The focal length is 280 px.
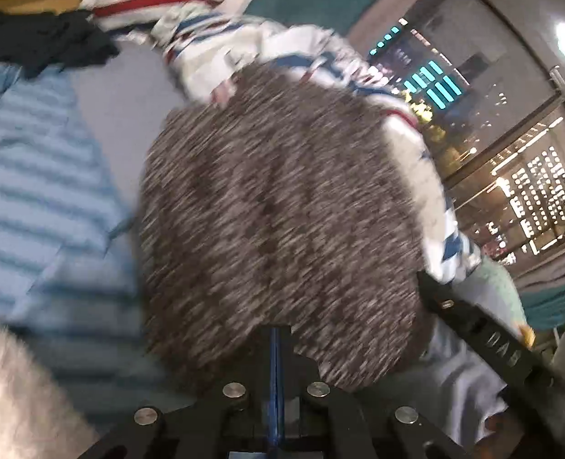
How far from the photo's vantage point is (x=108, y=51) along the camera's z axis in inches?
15.85

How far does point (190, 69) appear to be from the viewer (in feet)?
1.39

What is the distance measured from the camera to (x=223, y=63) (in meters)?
0.42

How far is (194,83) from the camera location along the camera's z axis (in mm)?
425

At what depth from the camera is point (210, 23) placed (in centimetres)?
43.8

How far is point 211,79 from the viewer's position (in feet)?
1.37
